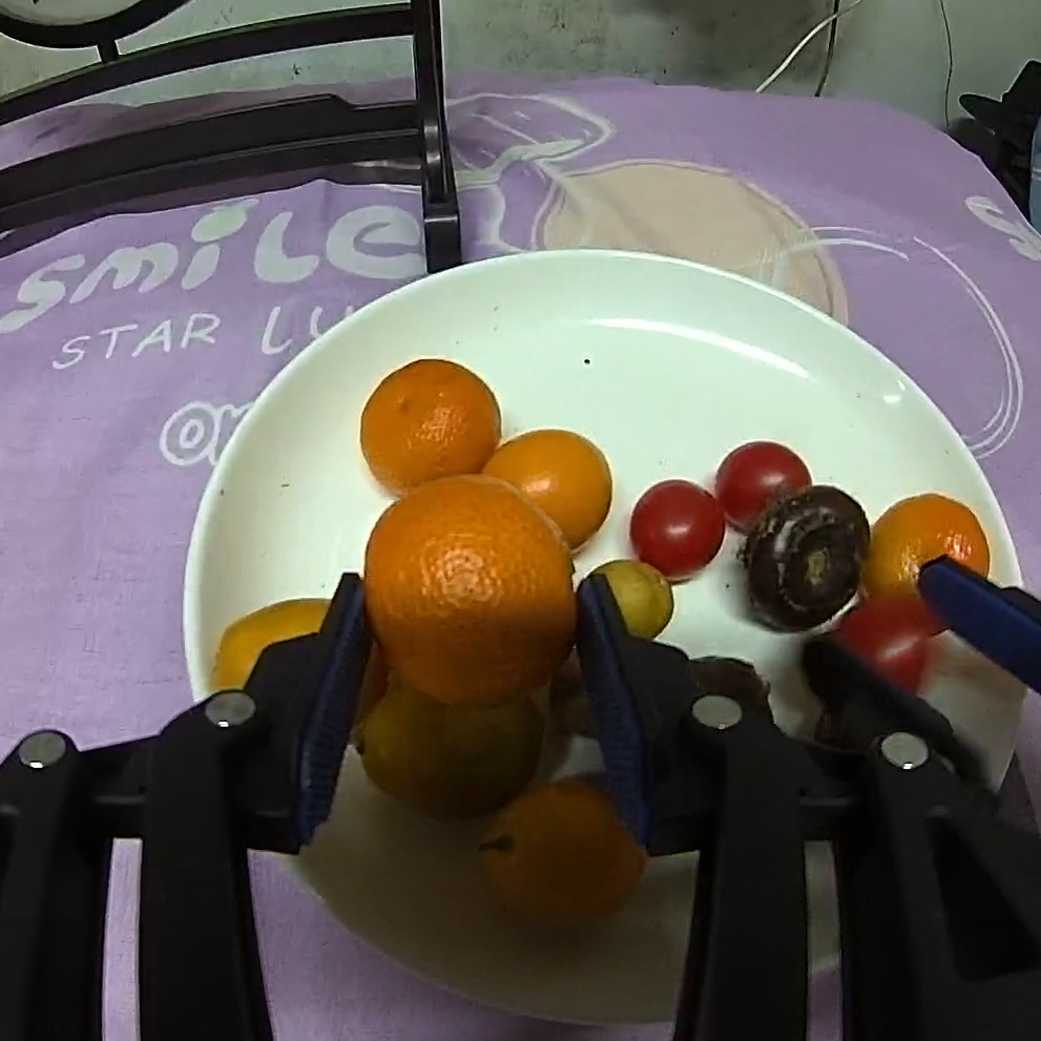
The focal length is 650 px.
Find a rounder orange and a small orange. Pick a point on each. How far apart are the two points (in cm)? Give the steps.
Rounder orange: at (467, 565), depth ≈ 10.6 cm
Small orange: at (432, 418), depth ≈ 18.6 cm
Gap in the image plane ≈ 2.7 cm
Depth gap = 18.6 - 10.6 = 8.0 cm
Distance = √(gap in the image plane² + depth gap²) = √(2.7² + 8.0²) = 8.4 cm
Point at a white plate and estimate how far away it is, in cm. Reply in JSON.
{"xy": [671, 361], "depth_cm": 24.0}
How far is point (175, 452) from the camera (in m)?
0.222
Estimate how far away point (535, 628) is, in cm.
10.5
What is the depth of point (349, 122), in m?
0.311
